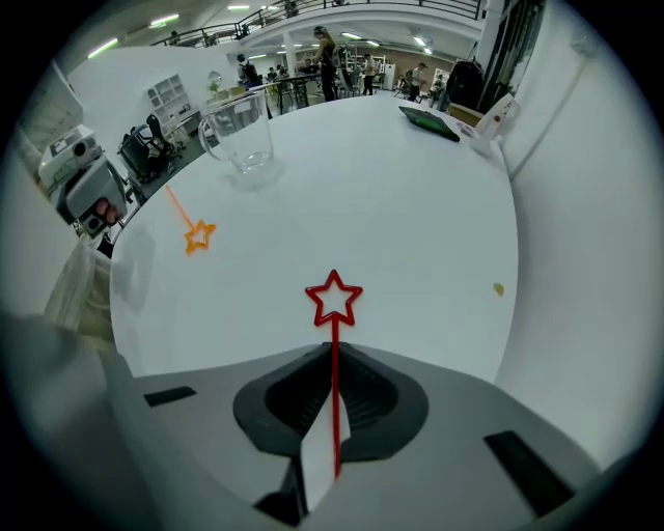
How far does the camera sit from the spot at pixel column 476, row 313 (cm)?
12.1
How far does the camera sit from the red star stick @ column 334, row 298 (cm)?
12.6
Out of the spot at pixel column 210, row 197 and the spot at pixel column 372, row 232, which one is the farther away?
spot at pixel column 210, row 197
